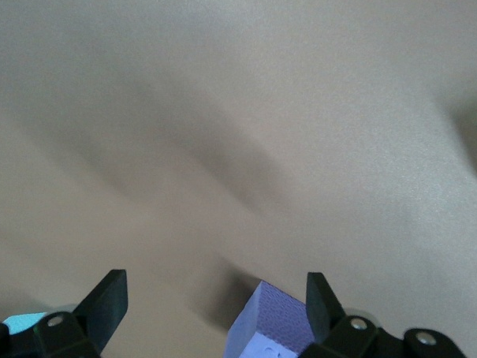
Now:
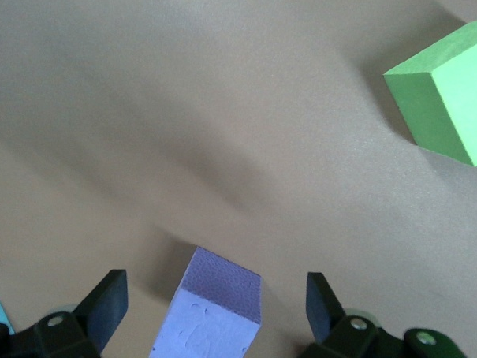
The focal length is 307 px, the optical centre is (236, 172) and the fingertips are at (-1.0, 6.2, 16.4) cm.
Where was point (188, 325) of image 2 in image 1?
out of view
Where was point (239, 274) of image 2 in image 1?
[303, 313]
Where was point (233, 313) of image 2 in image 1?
out of view
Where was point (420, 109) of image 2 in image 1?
out of view
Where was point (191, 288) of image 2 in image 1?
[265, 331]
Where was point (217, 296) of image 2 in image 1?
[289, 341]
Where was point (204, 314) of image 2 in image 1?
out of view
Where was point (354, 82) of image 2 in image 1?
[444, 130]
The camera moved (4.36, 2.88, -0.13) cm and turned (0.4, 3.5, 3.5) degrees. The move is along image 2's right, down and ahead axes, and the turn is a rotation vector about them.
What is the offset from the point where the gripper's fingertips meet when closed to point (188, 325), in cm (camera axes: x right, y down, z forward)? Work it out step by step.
Match in image 1: out of view, so can't triangulate
Estimated depth ≈ 20.3 cm
Right of the camera ≈ -3.2 cm
Down from the camera ≈ 10.3 cm
Offset = (right, down, depth) − fingertips = (-3.2, 10.3, 20.3) − (-1.0, 6.2, 16.4) = (-2.2, 4.1, 3.9) cm
Is that point where the fingertips would close? no
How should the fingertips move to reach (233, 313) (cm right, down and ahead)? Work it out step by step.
Match in image 1: out of view, so can't triangulate
Estimated depth ≈ 20.0 cm
Right of the camera = (x − centre x) × depth / focal length = (233 − 236) × 20.0 / 307 = -0.2 cm
Down from the camera = (y − centre y) × depth / focal length = (313 − 172) × 20.0 / 307 = 9.2 cm
Offset = (right, down, depth) − fingertips = (-0.2, 9.2, 20.0) − (-1.0, 6.2, 16.4) = (0.8, 3.0, 3.6) cm
Is that point where the fingertips would close? no
